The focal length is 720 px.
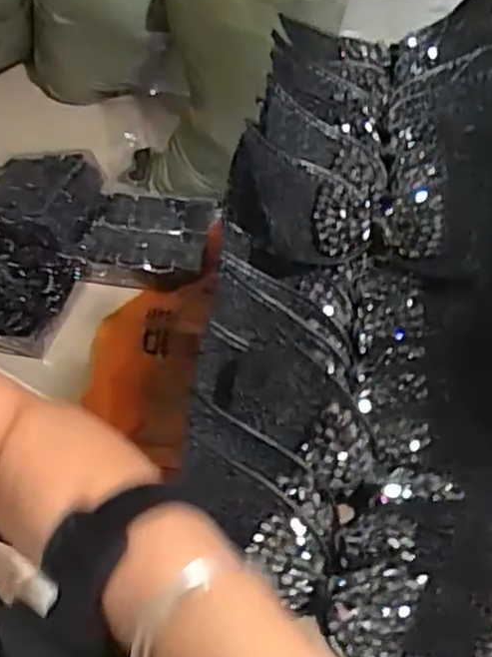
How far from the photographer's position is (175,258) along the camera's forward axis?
52.79 inches

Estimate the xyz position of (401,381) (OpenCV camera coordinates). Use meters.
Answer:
(0.098, 0.034, 0.462)

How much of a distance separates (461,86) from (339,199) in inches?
6.74

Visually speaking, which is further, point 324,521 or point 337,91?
point 337,91

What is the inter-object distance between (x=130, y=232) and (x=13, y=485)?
1.109m

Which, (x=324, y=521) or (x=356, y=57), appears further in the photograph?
(x=356, y=57)

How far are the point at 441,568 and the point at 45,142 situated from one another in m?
1.494

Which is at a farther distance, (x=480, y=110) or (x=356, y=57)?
(x=356, y=57)

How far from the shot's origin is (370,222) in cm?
51.9

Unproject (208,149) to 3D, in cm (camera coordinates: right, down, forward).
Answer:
(-7.9, -37.1, 147.5)

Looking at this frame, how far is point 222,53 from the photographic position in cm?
132.9

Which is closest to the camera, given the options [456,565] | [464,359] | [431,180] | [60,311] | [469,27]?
[456,565]

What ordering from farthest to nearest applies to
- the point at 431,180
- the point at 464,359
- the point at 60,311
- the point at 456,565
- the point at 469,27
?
1. the point at 60,311
2. the point at 469,27
3. the point at 431,180
4. the point at 464,359
5. the point at 456,565

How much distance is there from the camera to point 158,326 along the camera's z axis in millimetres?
1249

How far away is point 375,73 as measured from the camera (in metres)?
0.635

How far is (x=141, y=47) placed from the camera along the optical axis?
148.3cm

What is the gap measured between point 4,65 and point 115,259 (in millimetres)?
648

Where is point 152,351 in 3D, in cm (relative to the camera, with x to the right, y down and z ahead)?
(-16.6, 4.1, 125.6)

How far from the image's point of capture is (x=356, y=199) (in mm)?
525

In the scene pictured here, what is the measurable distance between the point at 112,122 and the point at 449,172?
1.266 meters

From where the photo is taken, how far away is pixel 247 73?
131.6 centimetres

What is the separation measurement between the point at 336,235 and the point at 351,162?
66 millimetres

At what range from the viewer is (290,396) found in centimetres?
43.9
